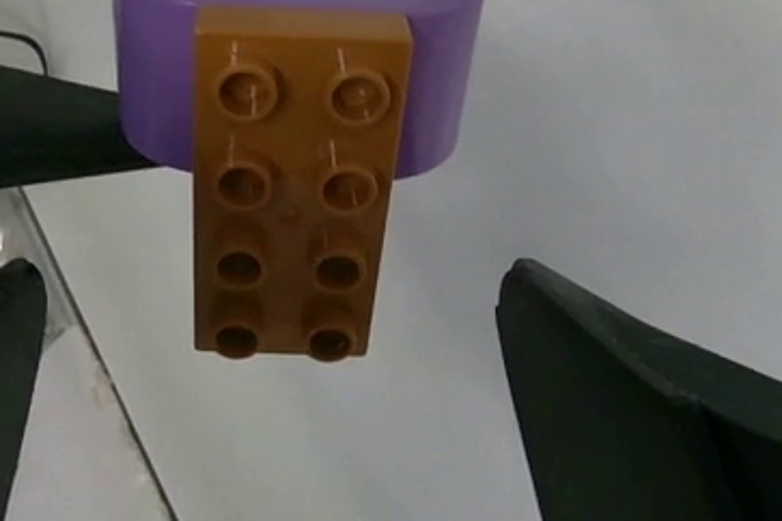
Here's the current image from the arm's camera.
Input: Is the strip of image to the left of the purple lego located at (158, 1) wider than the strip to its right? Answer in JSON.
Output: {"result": "no"}
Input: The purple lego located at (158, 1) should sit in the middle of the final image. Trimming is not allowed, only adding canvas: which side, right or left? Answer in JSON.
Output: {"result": "left"}
